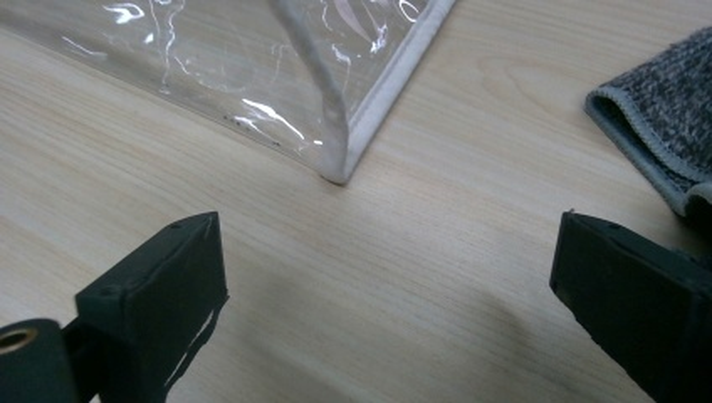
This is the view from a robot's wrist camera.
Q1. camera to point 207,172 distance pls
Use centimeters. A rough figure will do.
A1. 13 cm

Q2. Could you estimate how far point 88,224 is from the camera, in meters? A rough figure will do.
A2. 0.12 m

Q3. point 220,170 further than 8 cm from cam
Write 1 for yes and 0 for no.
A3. 1

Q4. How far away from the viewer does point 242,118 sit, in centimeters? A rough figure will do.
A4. 15 cm

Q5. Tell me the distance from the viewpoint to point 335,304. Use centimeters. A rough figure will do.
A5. 11 cm

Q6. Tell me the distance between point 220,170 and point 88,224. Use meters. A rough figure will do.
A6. 0.05 m

